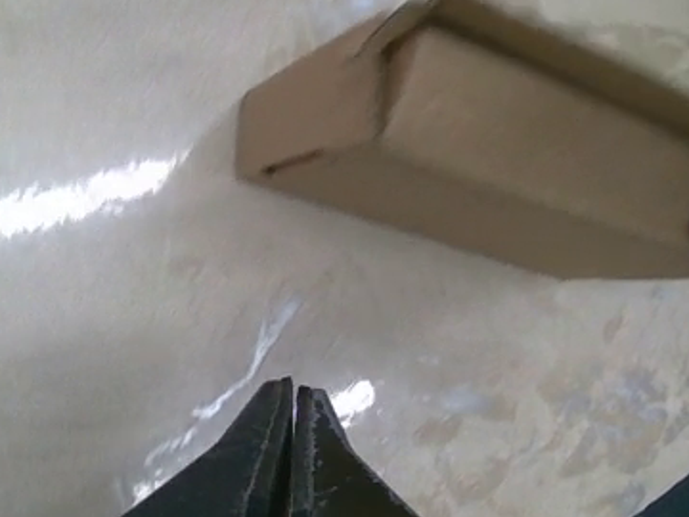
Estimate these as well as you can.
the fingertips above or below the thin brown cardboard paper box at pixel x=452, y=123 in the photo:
below
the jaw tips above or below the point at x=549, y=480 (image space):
above
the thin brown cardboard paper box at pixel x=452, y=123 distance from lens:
0.150 m
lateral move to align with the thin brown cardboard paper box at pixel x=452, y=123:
0.032 m right
